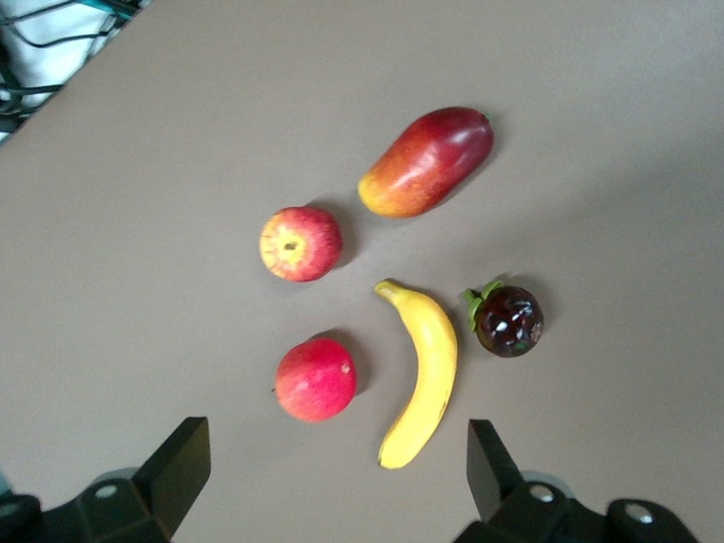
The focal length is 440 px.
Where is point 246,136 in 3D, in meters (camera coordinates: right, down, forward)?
(-0.119, -0.139, 0.435)

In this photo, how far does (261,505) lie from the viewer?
0.522 meters

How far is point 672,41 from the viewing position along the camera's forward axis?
0.338 metres

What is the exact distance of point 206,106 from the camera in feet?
1.439

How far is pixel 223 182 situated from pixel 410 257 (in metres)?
0.206

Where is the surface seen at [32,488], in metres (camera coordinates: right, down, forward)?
(-0.467, 0.297, 0.610)

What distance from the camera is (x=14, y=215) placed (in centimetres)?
52.3

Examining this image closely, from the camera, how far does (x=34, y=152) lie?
49.8 cm

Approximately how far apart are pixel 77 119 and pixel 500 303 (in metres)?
0.484

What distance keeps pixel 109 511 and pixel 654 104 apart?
0.428m

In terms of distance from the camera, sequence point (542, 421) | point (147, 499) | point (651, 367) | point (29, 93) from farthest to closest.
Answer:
point (29, 93), point (542, 421), point (651, 367), point (147, 499)

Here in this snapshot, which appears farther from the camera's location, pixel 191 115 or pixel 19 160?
pixel 19 160

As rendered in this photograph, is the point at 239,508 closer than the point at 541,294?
No

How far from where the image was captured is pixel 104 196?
0.488m

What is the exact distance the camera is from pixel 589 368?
0.401 metres

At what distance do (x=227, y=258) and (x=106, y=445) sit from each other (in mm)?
317

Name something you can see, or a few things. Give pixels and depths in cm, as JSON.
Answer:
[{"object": "apple", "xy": [300, 244], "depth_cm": 37.6}, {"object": "plain red fruit", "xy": [317, 381], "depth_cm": 39.6}, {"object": "banana", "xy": [423, 375], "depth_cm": 40.1}]

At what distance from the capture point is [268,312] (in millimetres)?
468
